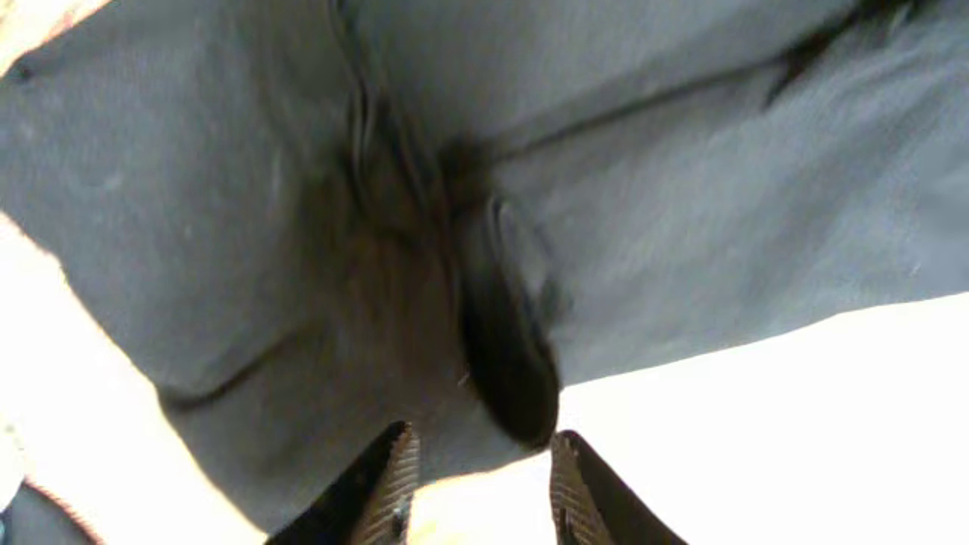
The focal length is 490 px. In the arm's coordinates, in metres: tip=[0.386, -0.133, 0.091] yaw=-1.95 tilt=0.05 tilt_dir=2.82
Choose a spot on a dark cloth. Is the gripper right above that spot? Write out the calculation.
Dark cloth: pixel (721, 138)
Spot straight below the gripper: (483, 247)
Offset right in the image ~ 0.079 m
Offset up in the image ~ 0.038 m
Image right, in the arm's axes = (cos(yaw), sin(yaw)) = (cos(-1.95), sin(-1.95)) = (-0.370, -0.929)
Image up, in the arm's axes = (-sin(yaw), cos(yaw)) = (0.929, -0.370)
Move = offset right * image right + offset up * image up = 0.079 * (-0.370, -0.929) + 0.038 * (0.929, -0.370) = (0.006, -0.087) m
New position = tip + move = (0.386, -0.133) + (0.006, -0.087) = (0.392, -0.220) m
Length of the move = sqrt(0.006**2 + (-0.087)**2) = 0.087 m
Lined up (within 0.02 m)? 0.087 >= 0.02, so no
